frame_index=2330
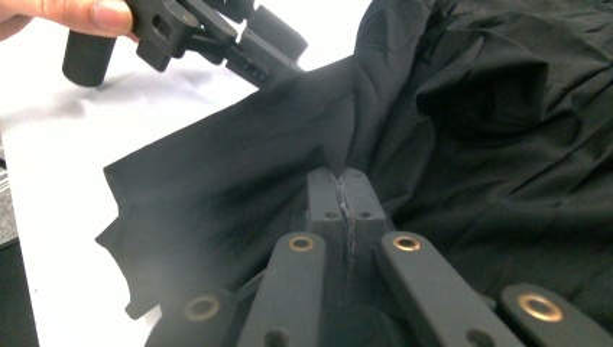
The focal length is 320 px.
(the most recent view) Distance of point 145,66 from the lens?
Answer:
24.4 centimeters.
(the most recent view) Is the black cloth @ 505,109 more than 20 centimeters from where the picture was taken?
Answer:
No.
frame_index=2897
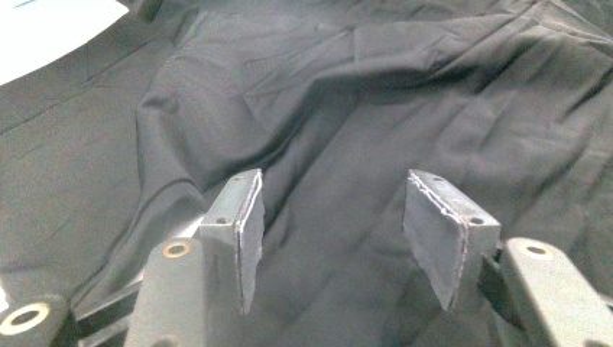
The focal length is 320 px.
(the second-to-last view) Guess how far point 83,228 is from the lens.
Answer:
16.2 centimeters.
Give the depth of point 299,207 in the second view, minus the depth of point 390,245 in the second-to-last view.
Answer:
6.7 centimeters.
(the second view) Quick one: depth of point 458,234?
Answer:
6.8 centimeters.
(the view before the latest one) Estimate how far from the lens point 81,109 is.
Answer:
21.8 centimeters.
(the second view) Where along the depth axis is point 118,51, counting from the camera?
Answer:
22.9 centimeters.
